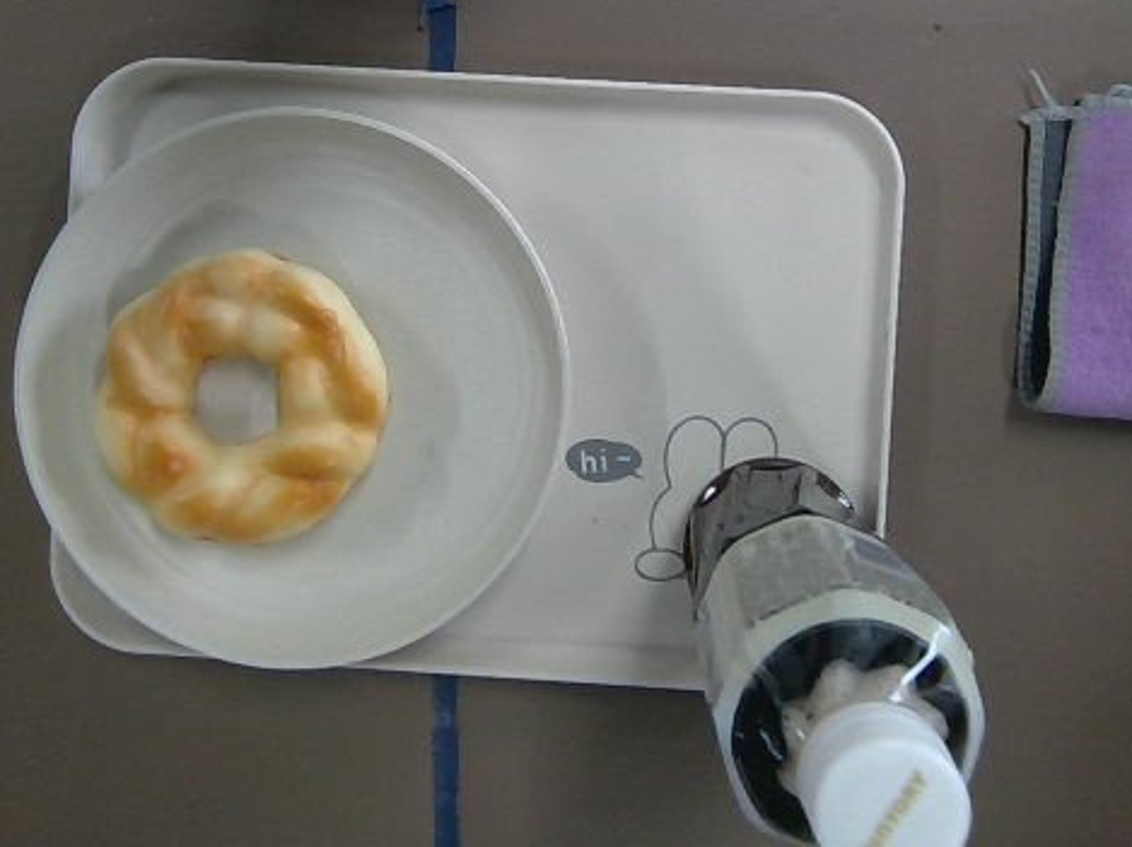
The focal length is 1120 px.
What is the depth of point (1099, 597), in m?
0.417
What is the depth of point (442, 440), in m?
0.415
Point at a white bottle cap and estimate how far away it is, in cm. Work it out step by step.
Location: (879, 780)
Edges: (797, 777), (959, 777)
Apparent size = 959 - 797 = 162 px
Real size ~ 3.1 cm
Distance = focal length * real size / apparent size = 1120 * 3.1 / 162 = 21.4 cm
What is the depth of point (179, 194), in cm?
40.7
